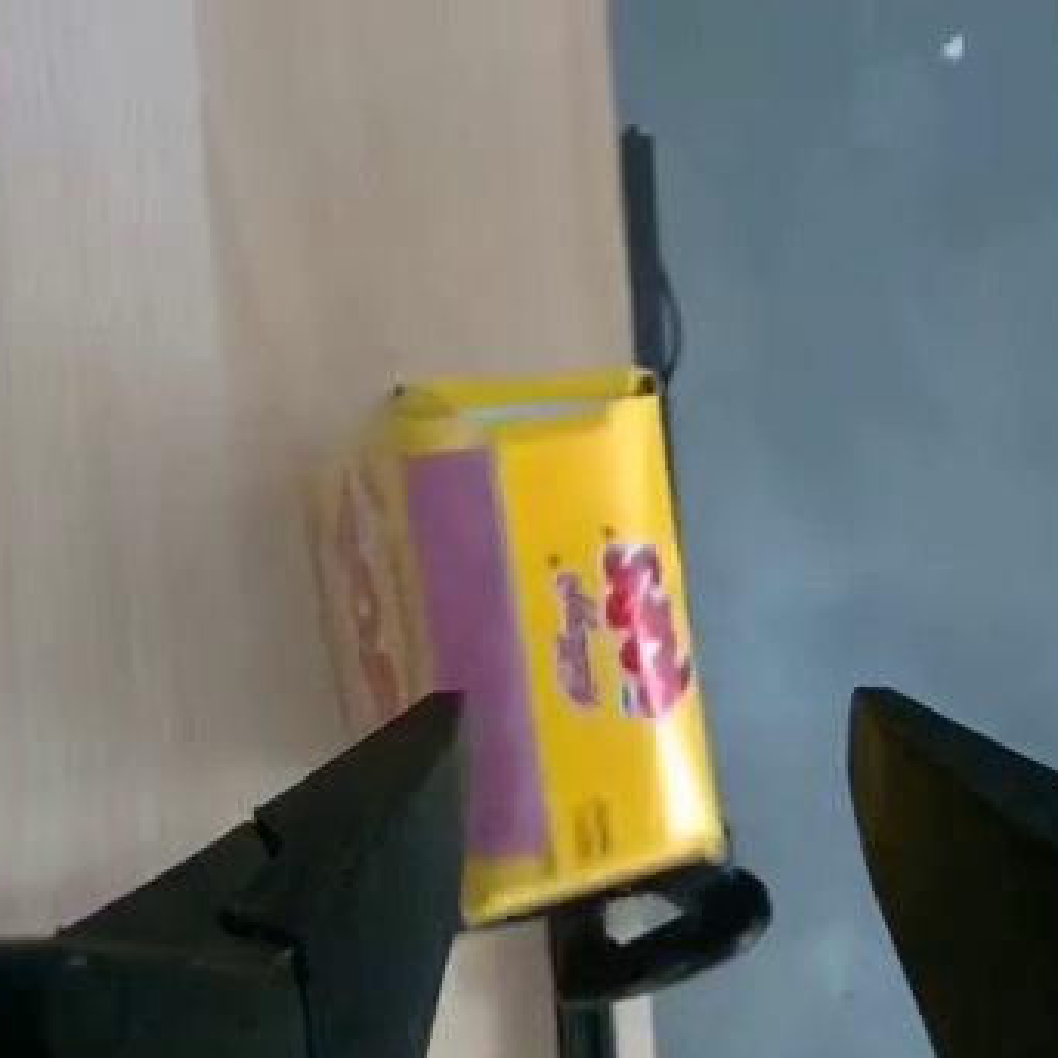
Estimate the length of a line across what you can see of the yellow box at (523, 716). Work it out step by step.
True span ≈ 7.2 cm
Opposite edges: (472, 382), (552, 905)
Apparent span = √((552 − 472)² + (905 − 382)²) = 529 px
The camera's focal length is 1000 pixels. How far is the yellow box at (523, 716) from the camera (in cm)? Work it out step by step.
Distance = focal length × true span / apparent span = 1000 × 7.2 / 529 = 13.6 cm
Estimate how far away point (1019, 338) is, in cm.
163.1
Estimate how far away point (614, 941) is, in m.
0.414
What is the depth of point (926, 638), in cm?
155.3
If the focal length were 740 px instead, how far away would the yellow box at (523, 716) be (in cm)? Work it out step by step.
Distance = focal length × true span / apparent span = 740 × 7.2 / 529 = 10.1 cm
